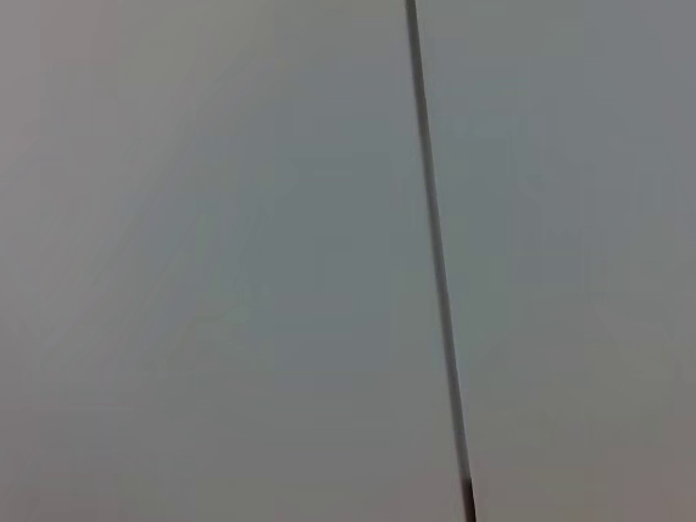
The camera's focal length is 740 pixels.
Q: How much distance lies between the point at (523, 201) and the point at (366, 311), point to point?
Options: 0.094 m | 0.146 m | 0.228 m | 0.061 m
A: 0.094 m
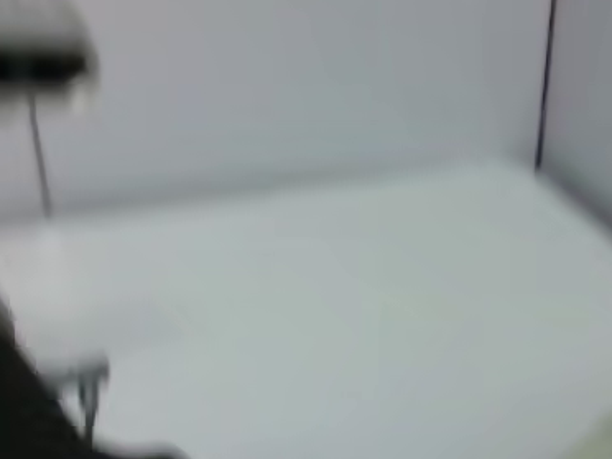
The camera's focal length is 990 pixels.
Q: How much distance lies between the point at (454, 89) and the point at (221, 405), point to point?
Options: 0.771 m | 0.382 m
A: 0.382 m
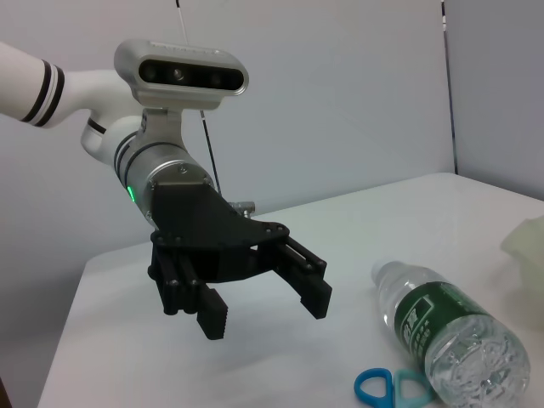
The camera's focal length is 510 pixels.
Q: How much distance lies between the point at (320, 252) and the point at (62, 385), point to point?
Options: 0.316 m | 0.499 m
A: 0.316 m
